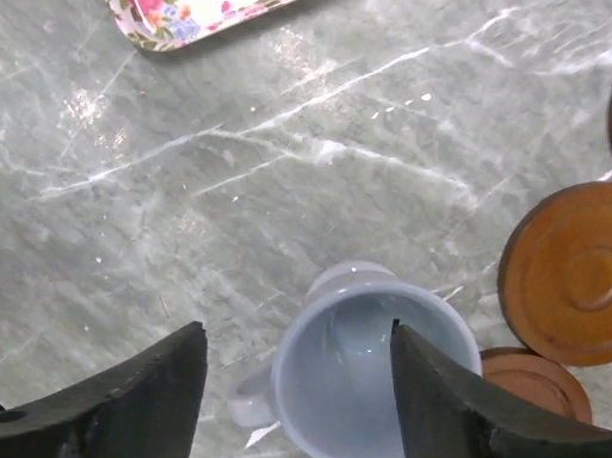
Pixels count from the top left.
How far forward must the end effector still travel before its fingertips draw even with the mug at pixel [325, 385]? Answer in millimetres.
roughly 26 mm
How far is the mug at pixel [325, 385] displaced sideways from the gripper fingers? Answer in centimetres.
1.0 cm right
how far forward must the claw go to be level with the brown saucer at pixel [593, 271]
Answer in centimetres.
roughly 9.7 cm
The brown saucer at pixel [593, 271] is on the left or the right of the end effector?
right
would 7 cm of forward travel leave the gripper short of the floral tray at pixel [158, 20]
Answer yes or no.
yes
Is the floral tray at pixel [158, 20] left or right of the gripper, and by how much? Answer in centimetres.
7.8 cm left
